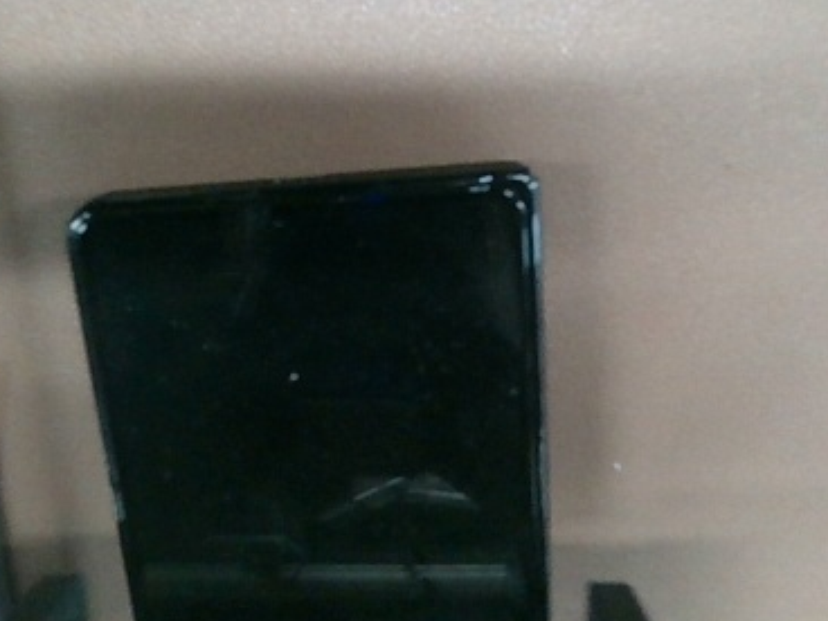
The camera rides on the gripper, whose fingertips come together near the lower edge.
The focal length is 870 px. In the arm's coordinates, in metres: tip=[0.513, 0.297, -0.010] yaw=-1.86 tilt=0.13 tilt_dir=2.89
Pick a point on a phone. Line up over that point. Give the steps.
Phone: at (316, 356)
Where the gripper would land: (346, 603)
Error right in the image ≈ -0.002 m
Error up in the image ≈ 0.054 m
Image right, in the arm's axes = (cos(yaw), sin(yaw)) = (cos(-1.86), sin(-1.86)) = (-0.285, -0.958)
Image up, in the arm's axes = (-sin(yaw), cos(yaw)) = (0.958, -0.285)
Move = error right × image right + error up × image up = -0.002 × (-0.285, -0.958) + 0.054 × (0.958, -0.285) = (0.052, -0.013) m
Target = tip + move = (0.513, 0.297) + (0.052, -0.013) = (0.565, 0.284) m
Distance to move = √(0.052² + (-0.013)²) = 0.054 m
Lined up before moving (within 0.02 m)? 0.054 ≥ 0.02, so no
